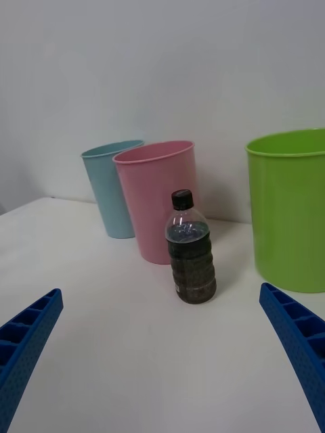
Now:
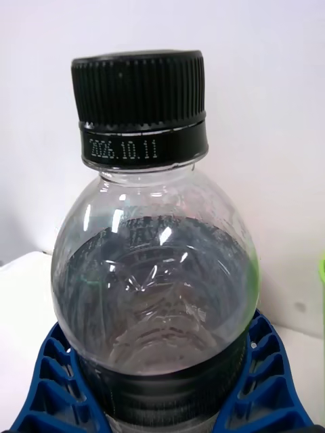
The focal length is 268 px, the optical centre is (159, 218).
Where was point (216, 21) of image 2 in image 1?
out of view
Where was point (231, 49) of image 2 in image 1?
[201, 11]
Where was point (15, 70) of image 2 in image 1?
[31, 27]
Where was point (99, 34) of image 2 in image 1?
out of view
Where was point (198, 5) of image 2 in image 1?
out of view
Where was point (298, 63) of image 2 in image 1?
[243, 21]
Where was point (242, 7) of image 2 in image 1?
out of view
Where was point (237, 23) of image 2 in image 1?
out of view
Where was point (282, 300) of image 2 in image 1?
[238, 197]
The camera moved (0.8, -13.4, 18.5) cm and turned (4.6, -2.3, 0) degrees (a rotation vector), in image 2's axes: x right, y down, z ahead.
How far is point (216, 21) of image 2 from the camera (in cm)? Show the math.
In image 1: out of view, so can't triangulate
Estimated depth ≈ 33.5 cm
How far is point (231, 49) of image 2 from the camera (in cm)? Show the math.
In image 1: (201, 11)
Lens distortion: too large to triangulate
Estimated depth ≈ 33.8 cm
